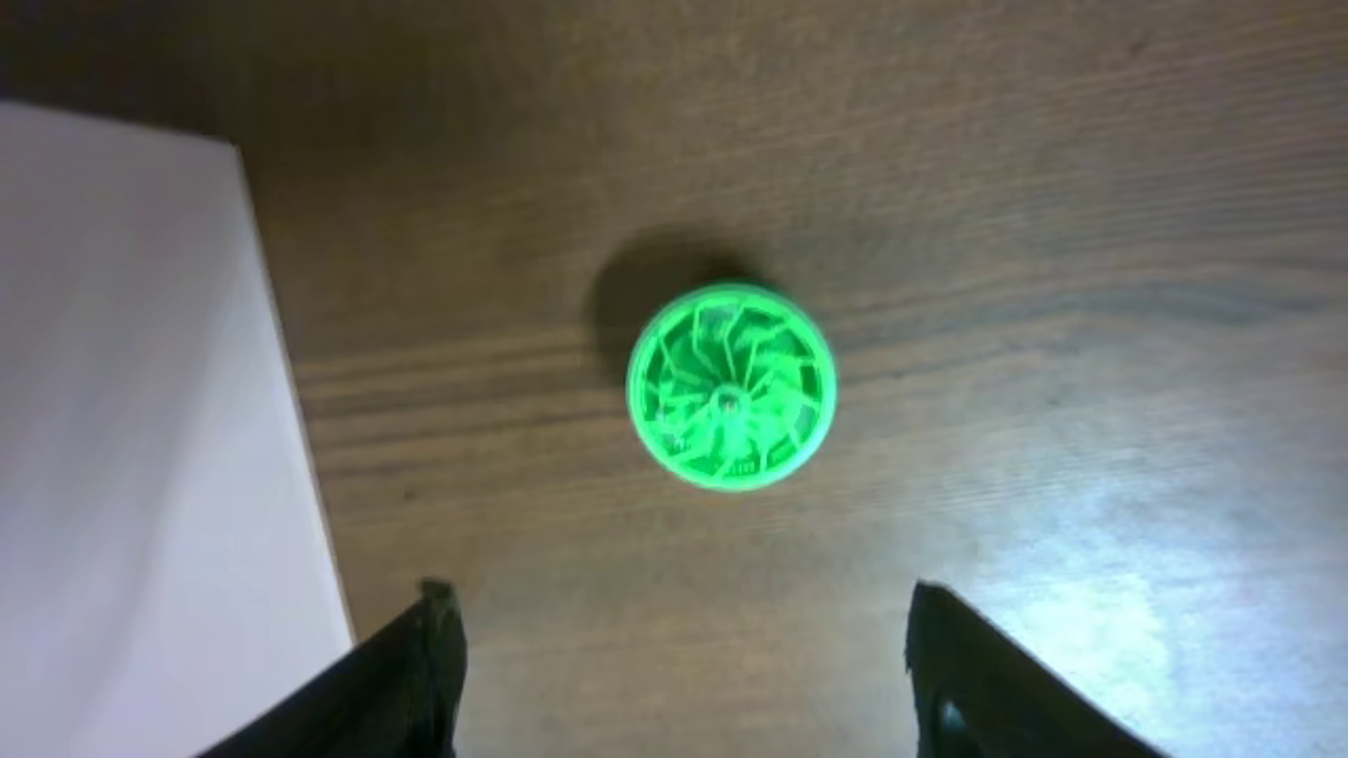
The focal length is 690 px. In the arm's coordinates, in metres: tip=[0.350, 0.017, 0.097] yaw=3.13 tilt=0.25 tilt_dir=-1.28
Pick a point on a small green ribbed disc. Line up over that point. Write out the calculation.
Small green ribbed disc: at (731, 375)
Where the gripper would land: (694, 456)
Offset right in the picture ≈ 0.009 m
Offset up in the picture ≈ 0.021 m
Picture right, in the arm's axes = (cos(yaw), sin(yaw)) = (cos(3.13), sin(3.13)) = (-1.000, 0.012)
Picture up, in the arm's axes = (-sin(yaw), cos(yaw)) = (-0.012, -1.000)
Move = offset right × picture right + offset up × picture up = 0.009 × (-1.000, 0.012) + 0.021 × (-0.012, -1.000) = (-0.009, -0.021) m
Goal = tip + move = (0.350, 0.017) + (-0.009, -0.021) = (0.341, -0.004) m
Length of the move = √((-0.009)² + (-0.021)²) = 0.023 m
Lined up before moving (within 0.02 m)? 0.023 ≥ 0.02, so no
